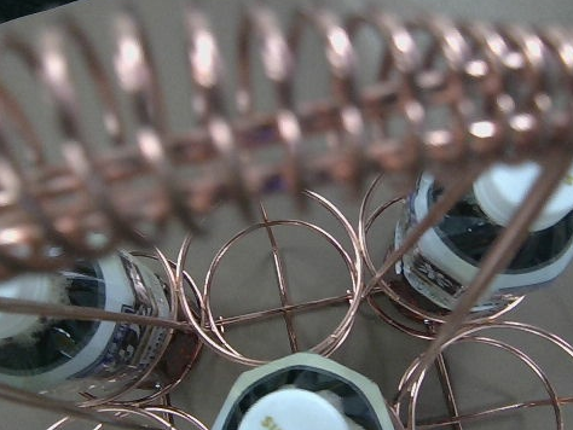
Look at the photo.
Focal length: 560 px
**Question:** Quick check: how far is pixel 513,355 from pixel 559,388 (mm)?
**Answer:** 33mm

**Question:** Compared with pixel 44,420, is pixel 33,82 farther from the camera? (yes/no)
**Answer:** yes

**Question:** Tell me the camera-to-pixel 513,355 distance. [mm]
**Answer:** 347mm

